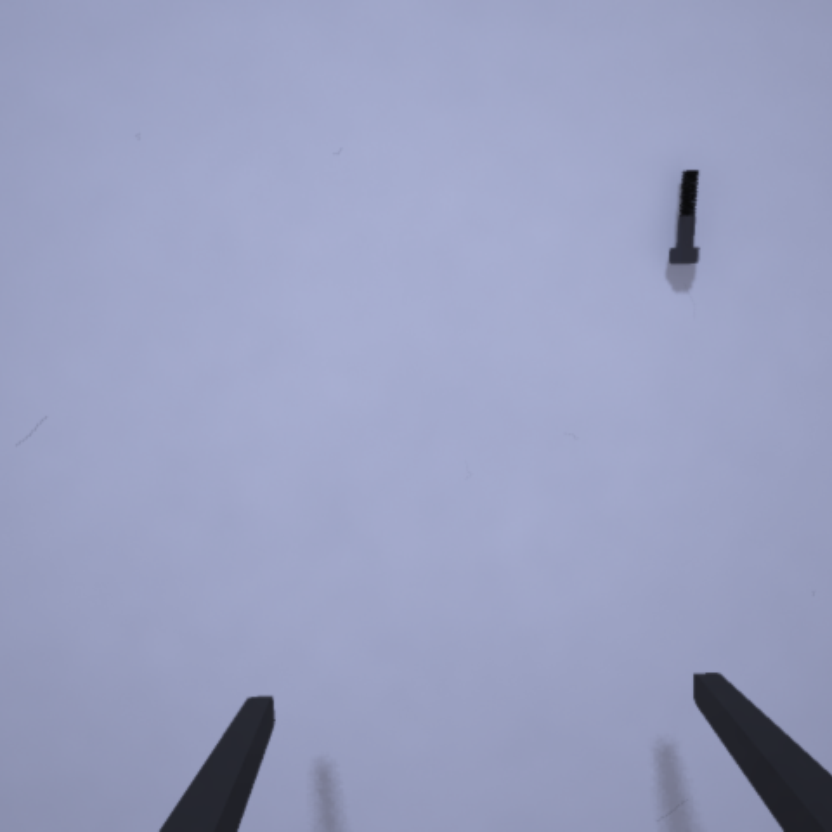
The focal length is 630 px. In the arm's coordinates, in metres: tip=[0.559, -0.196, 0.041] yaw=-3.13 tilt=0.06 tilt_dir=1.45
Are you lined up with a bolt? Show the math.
Bolt: pixel (687, 221)
Spot straight below the gripper: (472, 606)
Gap right in the image ~ 0.052 m
Gap up in the image ~ 0.098 m
Image right, in the arm's axes = (cos(yaw), sin(yaw)) = (cos(-3.13), sin(-3.13)) = (-1.000, -0.012)
Image up, in the arm's axes = (-sin(yaw), cos(yaw)) = (0.012, -1.000)
Move = gap right * image right + gap up * image up = 0.052 * (-1.000, -0.012) + 0.098 * (0.012, -1.000) = (-0.051, -0.099) m
Goal = tip + move = (0.559, -0.196) + (-0.051, -0.099) = (0.508, -0.295) m
Length of the move = sqrt((-0.051)**2 + (-0.099)**2) = 0.111 m
Lined up (within 0.02 m)? 0.111 >= 0.02, so no
